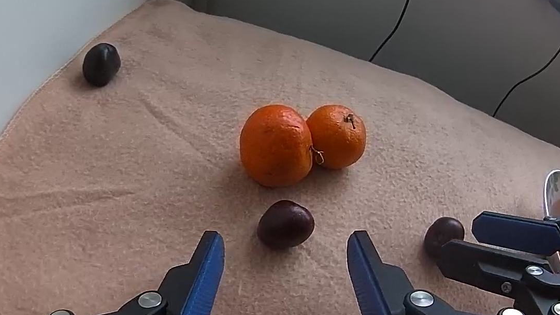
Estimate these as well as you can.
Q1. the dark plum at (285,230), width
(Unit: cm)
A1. 2.4 centimetres wide.

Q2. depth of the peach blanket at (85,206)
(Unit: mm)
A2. I'd estimate 124 millimetres.

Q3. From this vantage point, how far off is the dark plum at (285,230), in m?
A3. 0.133 metres, roughly.

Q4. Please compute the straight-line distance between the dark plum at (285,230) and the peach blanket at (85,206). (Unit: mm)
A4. Estimated: 92 millimetres.

